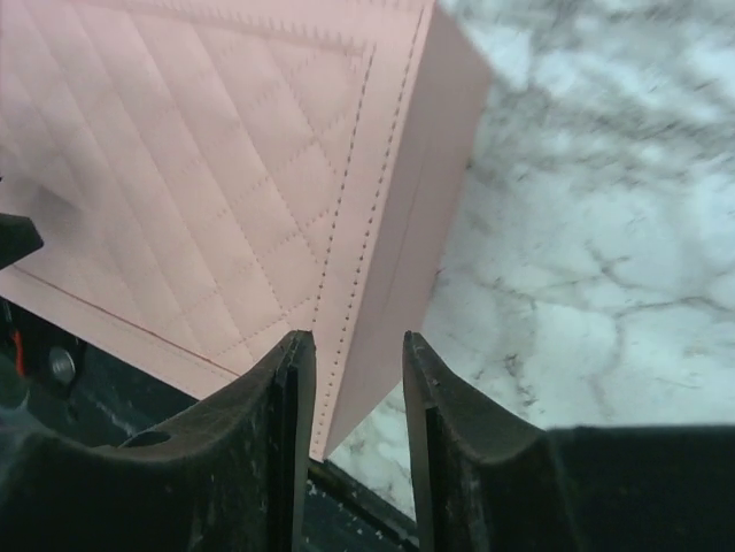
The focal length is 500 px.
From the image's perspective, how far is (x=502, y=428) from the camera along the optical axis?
0.248 ft

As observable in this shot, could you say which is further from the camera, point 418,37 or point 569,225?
point 569,225

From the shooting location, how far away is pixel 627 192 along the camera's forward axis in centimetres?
23.0

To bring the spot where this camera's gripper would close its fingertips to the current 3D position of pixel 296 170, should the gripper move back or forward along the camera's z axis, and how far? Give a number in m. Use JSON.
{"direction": "forward", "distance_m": 0.032}

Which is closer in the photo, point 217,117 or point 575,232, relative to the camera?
point 217,117

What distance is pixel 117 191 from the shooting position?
0.716 ft

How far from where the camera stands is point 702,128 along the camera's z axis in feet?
0.70

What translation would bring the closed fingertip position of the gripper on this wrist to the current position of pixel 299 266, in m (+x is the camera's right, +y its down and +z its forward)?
(-0.023, -0.023, 0.038)

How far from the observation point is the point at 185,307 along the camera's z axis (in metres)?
0.21

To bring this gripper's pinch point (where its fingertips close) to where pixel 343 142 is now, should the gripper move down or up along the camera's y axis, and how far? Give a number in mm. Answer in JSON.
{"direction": "up", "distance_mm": 66}

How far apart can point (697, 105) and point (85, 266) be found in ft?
0.94

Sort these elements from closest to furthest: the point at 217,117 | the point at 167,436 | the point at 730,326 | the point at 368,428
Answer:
the point at 167,436
the point at 217,117
the point at 730,326
the point at 368,428

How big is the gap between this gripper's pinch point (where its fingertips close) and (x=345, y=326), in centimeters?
3.5

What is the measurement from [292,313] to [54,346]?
12.90 inches

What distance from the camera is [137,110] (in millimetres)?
206

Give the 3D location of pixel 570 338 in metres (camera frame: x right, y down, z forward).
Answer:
(0.103, 0.032, 0.252)

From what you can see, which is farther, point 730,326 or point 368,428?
point 368,428

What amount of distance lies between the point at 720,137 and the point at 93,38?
271 mm

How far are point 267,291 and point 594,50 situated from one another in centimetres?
18.3

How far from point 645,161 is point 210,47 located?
0.633 feet

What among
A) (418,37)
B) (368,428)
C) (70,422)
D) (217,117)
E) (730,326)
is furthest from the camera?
(70,422)

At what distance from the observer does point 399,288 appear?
0.22m

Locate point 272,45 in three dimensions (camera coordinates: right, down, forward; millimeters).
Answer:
(-33, -81, 176)

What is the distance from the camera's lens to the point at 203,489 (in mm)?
64

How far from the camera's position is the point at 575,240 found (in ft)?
0.80

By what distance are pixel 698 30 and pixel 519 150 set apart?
0.285 ft

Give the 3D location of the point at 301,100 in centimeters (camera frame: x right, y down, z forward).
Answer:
(-2.3, -6.1, 17.5)
